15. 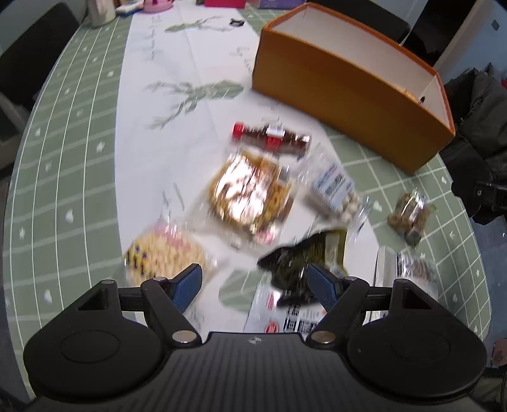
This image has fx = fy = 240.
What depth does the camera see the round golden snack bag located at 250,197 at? 23.7 cm
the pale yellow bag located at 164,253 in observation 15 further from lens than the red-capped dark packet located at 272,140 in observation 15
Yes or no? no
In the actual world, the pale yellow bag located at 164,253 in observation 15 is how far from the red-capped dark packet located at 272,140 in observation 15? 17.6 cm
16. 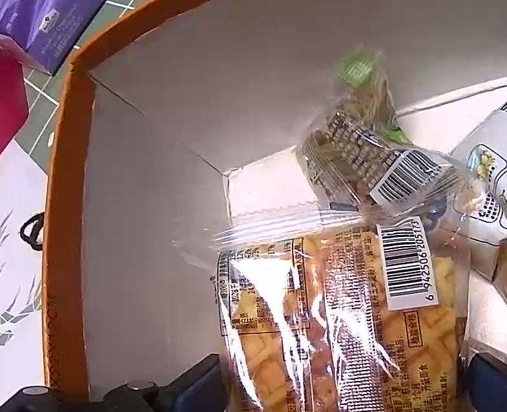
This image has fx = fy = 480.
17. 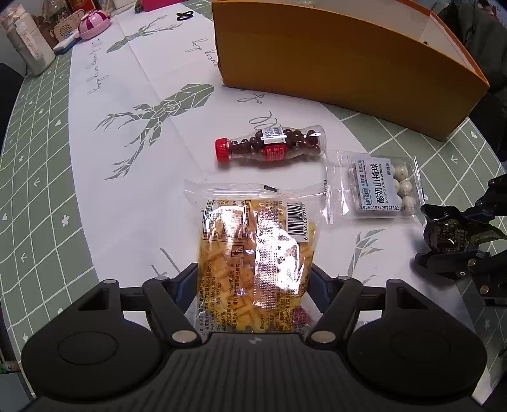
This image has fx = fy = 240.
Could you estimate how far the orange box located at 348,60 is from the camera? 17.8 cm
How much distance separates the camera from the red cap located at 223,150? 19.7 cm
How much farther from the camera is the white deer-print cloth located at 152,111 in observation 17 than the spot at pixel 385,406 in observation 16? 12.6 cm
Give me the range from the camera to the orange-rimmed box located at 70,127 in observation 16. 15.3 cm
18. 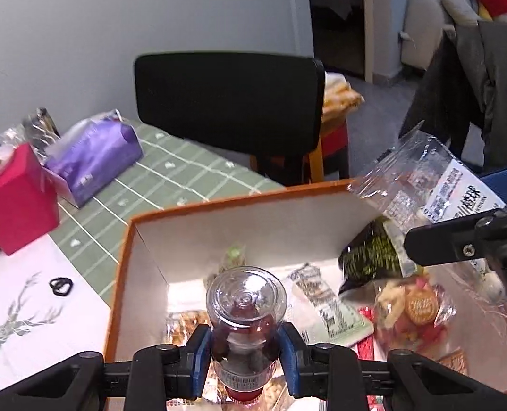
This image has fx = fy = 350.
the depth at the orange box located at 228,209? 31.5 cm
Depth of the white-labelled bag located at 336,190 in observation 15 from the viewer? 25.9 cm
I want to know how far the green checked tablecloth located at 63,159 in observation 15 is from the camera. 25.3 cm
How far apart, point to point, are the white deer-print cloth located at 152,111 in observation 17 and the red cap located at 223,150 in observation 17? 12.5 cm
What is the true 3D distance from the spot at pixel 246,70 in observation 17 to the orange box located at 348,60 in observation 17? 10.8 cm
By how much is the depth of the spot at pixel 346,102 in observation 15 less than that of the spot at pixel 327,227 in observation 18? 6.3 cm
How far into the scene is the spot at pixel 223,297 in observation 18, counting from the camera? 11.4 cm
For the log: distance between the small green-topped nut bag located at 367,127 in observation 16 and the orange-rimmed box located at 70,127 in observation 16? 10.4 cm
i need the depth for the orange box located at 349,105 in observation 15 27.8 cm
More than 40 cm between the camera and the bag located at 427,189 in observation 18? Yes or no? no
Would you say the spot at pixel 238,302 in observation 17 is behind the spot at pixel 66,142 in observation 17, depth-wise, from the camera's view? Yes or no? no
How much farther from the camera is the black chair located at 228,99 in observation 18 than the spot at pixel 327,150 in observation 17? 38.7 cm
